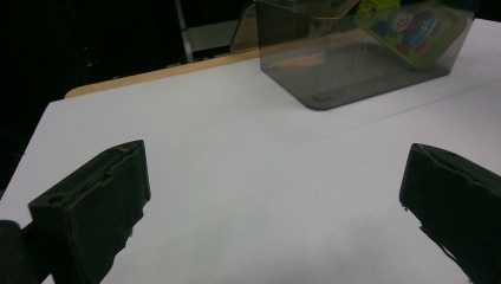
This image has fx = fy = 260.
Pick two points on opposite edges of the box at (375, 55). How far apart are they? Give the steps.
Real span ~ 25.5 cm
Edge pixels: (260, 55), (457, 55)
Span in pixels = 457 - 260 = 197 px
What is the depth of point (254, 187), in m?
0.210
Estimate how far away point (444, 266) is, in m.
0.151
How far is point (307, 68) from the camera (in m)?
0.275
